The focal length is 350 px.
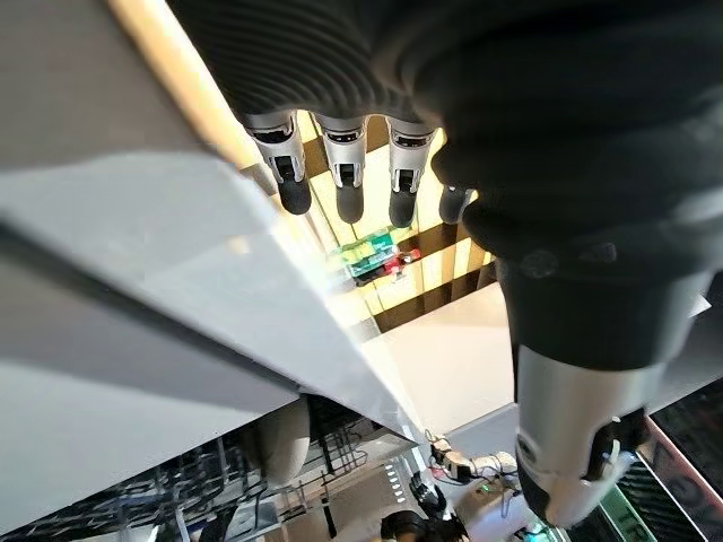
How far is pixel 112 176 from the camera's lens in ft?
0.265

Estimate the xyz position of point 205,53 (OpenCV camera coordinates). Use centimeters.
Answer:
(-3.6, -5.2, 7.8)

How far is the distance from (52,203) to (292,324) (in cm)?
10.1

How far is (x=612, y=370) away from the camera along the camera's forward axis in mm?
72

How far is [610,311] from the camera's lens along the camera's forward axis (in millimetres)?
64

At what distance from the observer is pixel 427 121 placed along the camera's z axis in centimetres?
7.0

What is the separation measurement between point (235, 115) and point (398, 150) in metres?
0.066

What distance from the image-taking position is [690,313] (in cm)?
6.6

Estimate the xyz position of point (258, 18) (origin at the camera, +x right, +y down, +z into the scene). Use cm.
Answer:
(-2.1, -5.2, 6.7)

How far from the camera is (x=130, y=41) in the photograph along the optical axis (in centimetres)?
6.4

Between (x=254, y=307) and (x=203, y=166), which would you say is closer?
(x=203, y=166)

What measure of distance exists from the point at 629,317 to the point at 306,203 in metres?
0.125

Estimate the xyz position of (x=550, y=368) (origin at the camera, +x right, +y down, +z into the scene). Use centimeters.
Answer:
(4.1, 1.7, 8.0)

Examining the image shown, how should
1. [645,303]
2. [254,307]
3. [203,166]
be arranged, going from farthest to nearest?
[254,307], [203,166], [645,303]

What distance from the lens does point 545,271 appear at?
65 millimetres

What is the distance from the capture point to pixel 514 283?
7.3 cm

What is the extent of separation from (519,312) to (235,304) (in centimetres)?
10.4

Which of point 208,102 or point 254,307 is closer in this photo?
point 208,102

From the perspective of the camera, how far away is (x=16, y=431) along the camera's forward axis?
14.5 centimetres

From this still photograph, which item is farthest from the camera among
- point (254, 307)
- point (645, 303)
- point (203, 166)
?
point (254, 307)

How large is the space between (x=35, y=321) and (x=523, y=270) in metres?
0.134

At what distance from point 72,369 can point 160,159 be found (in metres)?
0.096

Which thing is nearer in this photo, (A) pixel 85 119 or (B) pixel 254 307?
(A) pixel 85 119
